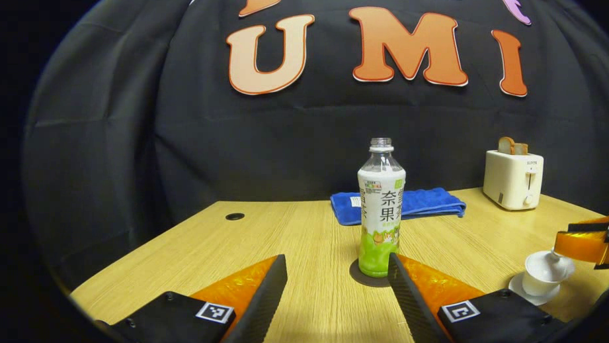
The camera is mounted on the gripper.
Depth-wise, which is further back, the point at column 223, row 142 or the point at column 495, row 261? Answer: the point at column 223, row 142
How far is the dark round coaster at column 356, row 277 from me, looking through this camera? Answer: 267 mm
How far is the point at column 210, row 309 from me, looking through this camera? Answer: 70 mm
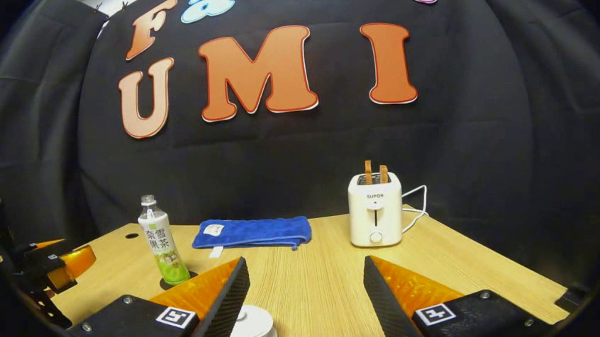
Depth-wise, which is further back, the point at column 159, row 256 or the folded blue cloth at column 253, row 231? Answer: the folded blue cloth at column 253, row 231
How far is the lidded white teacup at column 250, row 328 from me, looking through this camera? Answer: 191 mm
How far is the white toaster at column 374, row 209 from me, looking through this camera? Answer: 457 mm
